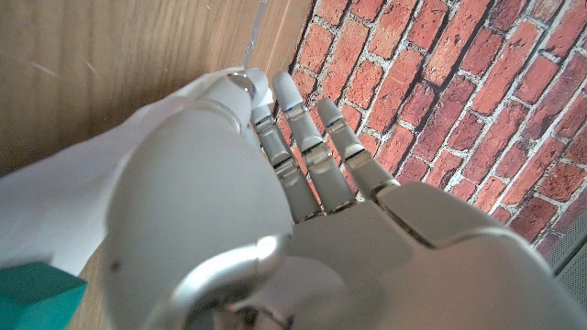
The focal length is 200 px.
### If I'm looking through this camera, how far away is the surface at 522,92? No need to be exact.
Approx. 0.46 m

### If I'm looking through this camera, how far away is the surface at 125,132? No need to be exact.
Approx. 0.11 m

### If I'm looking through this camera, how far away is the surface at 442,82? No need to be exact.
Approx. 0.47 m

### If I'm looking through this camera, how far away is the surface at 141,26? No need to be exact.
Approx. 0.10 m

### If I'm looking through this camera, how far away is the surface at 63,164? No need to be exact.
Approx. 0.08 m

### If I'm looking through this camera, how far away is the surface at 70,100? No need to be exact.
Approx. 0.08 m

